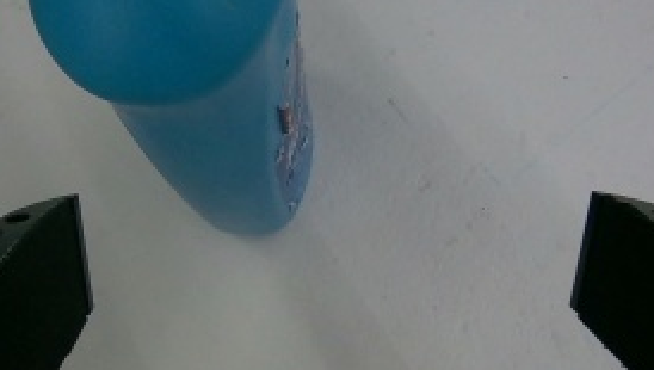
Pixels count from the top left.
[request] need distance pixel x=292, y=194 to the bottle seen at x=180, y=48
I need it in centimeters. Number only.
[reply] 13
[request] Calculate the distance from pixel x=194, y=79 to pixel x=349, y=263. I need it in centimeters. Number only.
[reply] 16
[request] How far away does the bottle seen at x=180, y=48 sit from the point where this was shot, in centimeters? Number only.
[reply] 9
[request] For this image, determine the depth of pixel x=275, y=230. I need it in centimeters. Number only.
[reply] 24
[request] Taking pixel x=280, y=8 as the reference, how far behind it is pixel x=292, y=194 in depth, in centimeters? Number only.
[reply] 11
